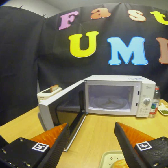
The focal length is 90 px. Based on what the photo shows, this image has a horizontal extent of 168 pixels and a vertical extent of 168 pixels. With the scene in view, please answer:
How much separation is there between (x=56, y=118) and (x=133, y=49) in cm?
78.3

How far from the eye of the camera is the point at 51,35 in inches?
35.68

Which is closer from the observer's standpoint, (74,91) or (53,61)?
(74,91)

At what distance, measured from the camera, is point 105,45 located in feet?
2.428

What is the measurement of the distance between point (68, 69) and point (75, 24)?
58.2cm

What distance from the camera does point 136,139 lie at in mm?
76

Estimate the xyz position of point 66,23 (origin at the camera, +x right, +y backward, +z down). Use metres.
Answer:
(-0.230, -0.844, -0.811)

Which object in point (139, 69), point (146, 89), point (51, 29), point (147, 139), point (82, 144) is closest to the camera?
point (147, 139)

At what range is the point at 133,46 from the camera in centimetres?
64.0

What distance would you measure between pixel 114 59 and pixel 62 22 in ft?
2.710

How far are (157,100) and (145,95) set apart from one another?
93mm

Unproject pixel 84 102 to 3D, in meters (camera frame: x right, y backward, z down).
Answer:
(0.001, -0.486, 0.114)

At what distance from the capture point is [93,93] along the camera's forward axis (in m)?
0.519

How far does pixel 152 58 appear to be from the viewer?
59.2 centimetres

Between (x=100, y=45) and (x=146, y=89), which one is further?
(x=100, y=45)

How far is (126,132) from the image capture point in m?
0.098

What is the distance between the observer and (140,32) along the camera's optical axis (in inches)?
22.93
